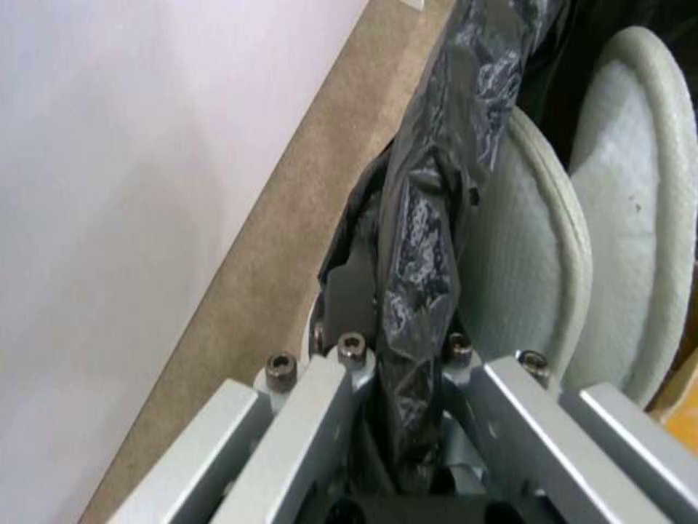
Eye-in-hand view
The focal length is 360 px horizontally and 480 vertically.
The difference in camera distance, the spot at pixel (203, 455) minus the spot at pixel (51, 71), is -14.7 cm.
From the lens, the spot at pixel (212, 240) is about 52.2 cm away.
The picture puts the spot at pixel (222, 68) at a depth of 40.6 cm.
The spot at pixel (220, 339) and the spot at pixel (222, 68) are 28.7 cm apart.
